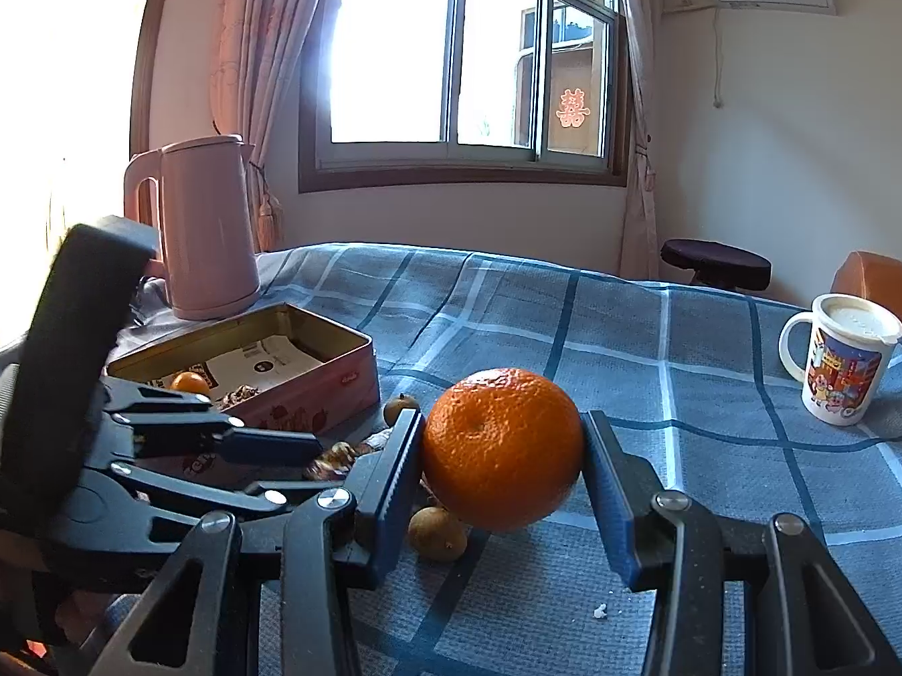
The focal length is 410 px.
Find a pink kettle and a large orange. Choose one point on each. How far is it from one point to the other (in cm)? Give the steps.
Pink kettle: at (206, 261), depth ≈ 41.3 cm
Large orange: at (503, 436), depth ≈ 9.7 cm
Gap across the image ≈ 37.6 cm
Depth gap = 41.3 - 9.7 = 31.6 cm
Distance = sqrt(gap across the image^2 + depth gap^2) = sqrt(37.6^2 + 31.6^2) = 49.1 cm
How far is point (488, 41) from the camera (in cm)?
149.2
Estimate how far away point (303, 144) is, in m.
1.071
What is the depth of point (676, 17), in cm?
192.5
